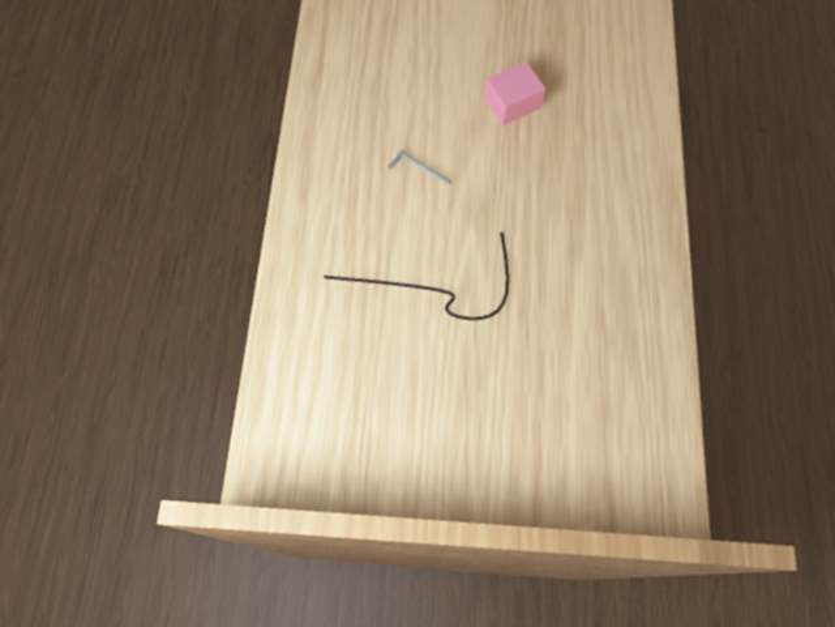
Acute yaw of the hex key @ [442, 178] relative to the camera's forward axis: 56 deg
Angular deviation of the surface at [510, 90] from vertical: 90 deg
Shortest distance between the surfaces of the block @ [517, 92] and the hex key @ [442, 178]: 0.11 metres
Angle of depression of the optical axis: 69 deg
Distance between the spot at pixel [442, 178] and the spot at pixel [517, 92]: 0.15 metres
